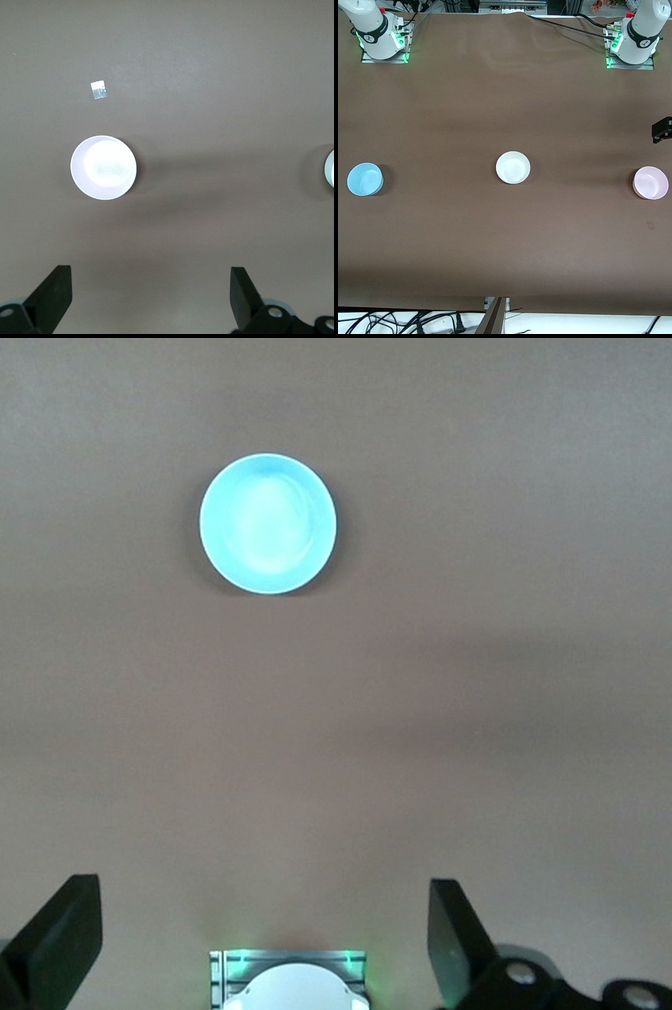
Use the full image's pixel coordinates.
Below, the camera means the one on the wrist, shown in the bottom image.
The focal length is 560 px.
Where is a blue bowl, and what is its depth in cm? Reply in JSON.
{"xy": [268, 525], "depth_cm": 53.3}
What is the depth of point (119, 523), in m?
0.527
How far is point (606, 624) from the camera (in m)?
0.578
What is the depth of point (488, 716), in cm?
60.7
